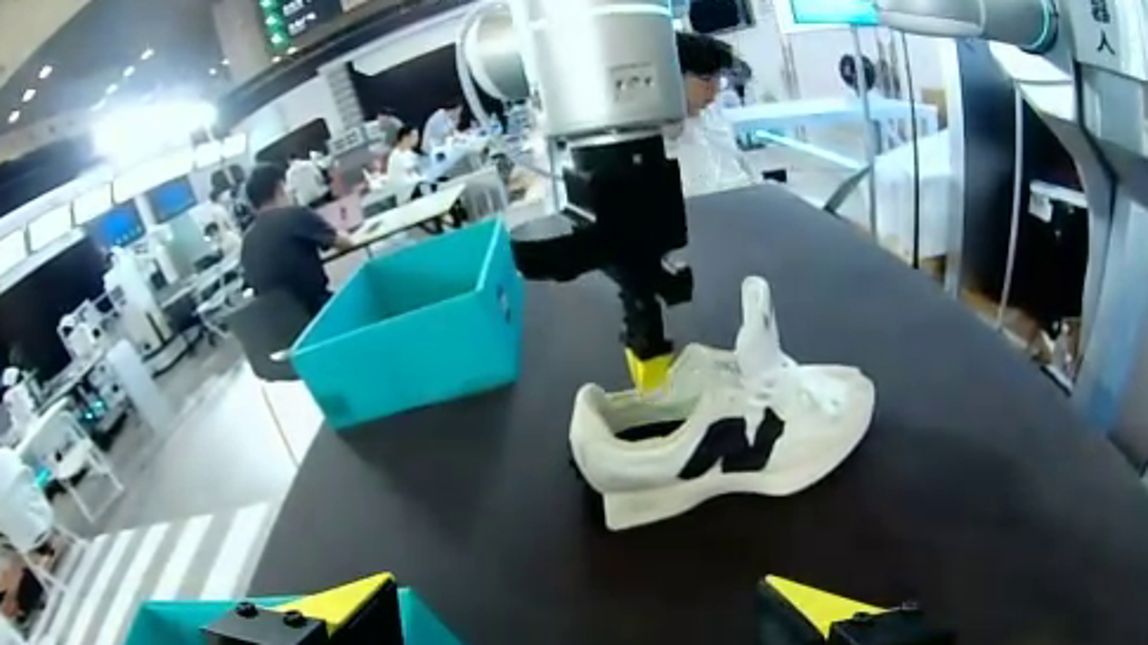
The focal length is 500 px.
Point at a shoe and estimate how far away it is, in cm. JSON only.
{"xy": [745, 419], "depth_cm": 38.8}
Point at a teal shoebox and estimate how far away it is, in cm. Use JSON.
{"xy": [421, 329], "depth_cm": 60.7}
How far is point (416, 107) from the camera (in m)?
6.05
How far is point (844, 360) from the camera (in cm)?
53.0
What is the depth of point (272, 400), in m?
2.75
